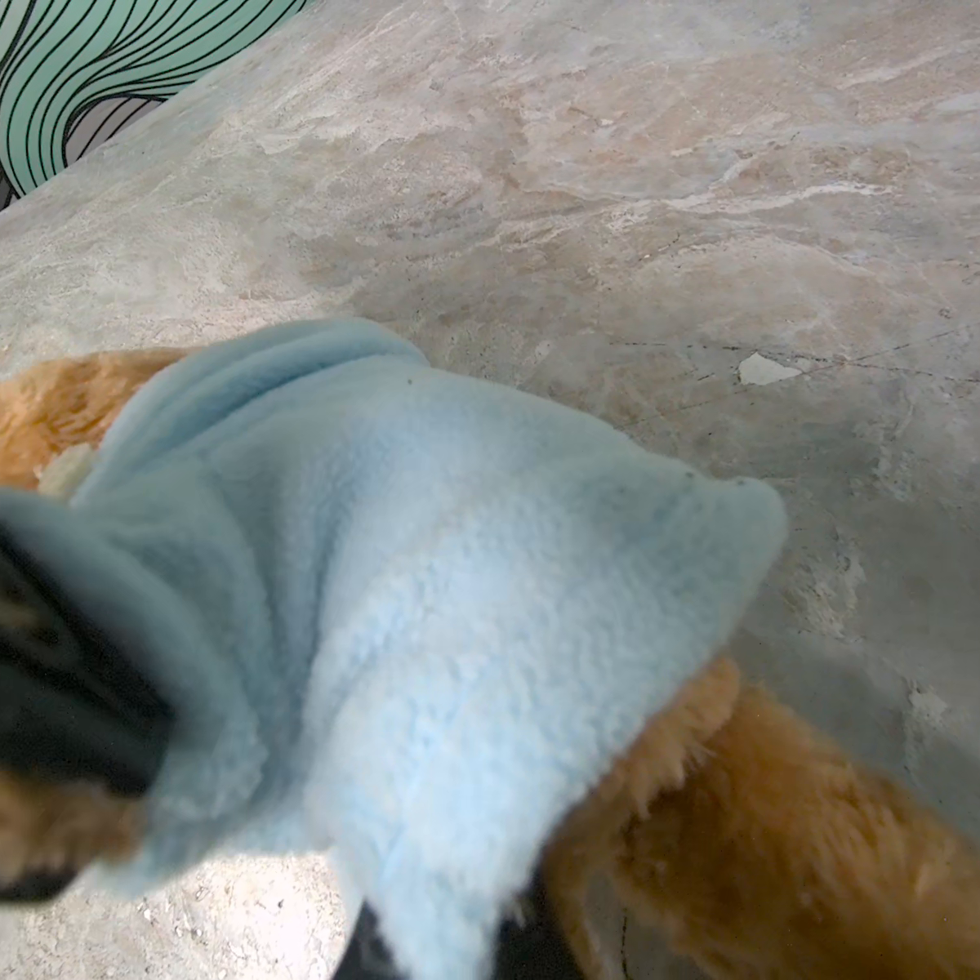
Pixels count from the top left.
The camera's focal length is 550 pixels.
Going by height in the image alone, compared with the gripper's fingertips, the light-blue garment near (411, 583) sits higher.
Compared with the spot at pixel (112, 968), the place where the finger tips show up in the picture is higher.
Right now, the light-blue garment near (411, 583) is 4.5 centimetres from the gripper tips.
